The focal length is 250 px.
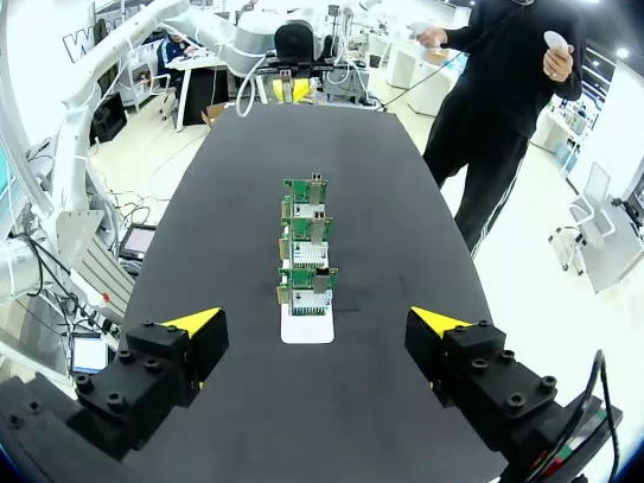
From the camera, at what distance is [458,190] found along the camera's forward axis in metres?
1.910

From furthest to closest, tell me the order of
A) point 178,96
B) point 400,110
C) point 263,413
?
point 400,110 → point 178,96 → point 263,413

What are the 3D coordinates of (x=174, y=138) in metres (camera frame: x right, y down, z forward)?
(-1.474, -1.002, 2.031)

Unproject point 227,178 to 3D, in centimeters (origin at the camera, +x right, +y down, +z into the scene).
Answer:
(-23.4, -15.2, 57.2)

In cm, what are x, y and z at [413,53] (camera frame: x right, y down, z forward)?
(130.2, -264.0, 264.5)

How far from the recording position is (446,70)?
2.177 m

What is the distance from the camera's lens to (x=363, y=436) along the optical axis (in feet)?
0.892

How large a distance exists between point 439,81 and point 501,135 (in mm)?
2618

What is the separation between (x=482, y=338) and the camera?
0.073 m

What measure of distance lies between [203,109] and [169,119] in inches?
24.96

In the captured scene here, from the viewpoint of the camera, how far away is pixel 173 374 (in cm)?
6.4

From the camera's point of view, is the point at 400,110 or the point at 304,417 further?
the point at 400,110

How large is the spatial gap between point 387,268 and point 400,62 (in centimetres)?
407.7

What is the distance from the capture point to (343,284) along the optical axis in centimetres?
42.6

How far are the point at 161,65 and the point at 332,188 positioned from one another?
2.929 metres

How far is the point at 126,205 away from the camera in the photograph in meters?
1.475

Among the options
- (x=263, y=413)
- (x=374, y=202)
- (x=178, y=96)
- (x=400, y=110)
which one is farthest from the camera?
(x=400, y=110)

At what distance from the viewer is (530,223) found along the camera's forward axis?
1.726 m

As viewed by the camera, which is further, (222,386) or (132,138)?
(132,138)

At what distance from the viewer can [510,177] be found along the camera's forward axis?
29.71 inches

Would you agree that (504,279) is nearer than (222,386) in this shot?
No

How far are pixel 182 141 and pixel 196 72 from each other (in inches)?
27.83

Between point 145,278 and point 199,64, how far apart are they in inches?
87.32
